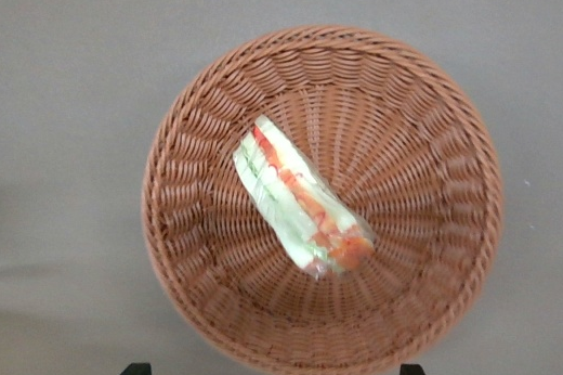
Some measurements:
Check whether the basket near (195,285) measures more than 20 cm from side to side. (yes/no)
Yes
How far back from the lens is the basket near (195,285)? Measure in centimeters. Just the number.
37.1
